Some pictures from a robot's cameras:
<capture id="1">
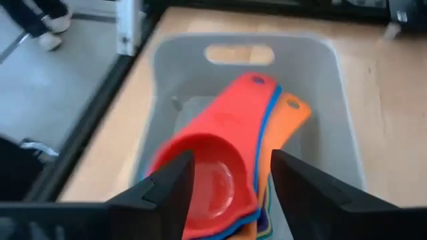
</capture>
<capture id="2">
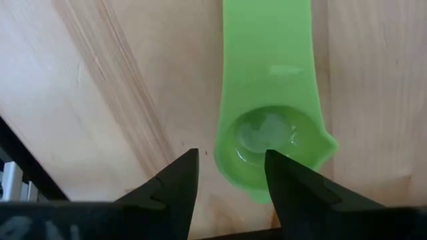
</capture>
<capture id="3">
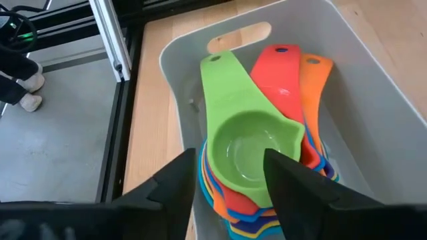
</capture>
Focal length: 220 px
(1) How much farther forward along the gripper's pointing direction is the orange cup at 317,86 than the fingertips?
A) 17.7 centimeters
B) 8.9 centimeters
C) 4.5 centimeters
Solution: C) 4.5 centimeters
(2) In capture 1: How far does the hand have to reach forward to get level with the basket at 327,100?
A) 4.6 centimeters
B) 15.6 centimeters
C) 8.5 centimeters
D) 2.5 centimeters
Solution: A) 4.6 centimeters
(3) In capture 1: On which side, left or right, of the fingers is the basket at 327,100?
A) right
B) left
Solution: A) right
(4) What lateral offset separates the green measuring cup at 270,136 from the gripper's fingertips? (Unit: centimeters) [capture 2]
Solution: 2.0 centimeters to the right
